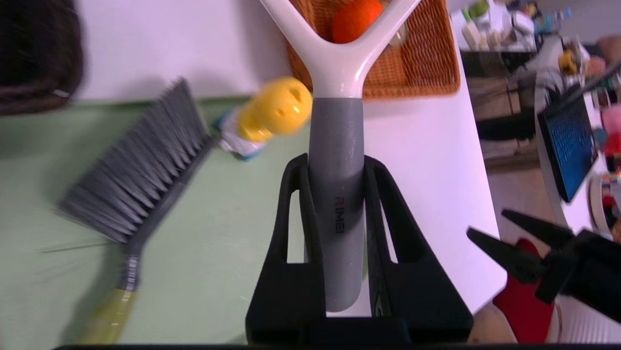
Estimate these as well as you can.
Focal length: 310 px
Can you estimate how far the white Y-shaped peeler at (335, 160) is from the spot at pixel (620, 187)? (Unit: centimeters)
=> Approx. 167.3 centimeters.
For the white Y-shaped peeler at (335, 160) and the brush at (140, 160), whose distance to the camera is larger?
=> The brush.
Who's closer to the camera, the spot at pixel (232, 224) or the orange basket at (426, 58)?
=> The spot at pixel (232, 224).
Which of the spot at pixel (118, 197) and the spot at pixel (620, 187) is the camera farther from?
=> The spot at pixel (620, 187).
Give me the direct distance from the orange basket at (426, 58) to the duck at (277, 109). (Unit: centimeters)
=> Approx. 38.6 centimeters.
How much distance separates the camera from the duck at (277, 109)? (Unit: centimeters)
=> Approx. 27.4 centimeters.
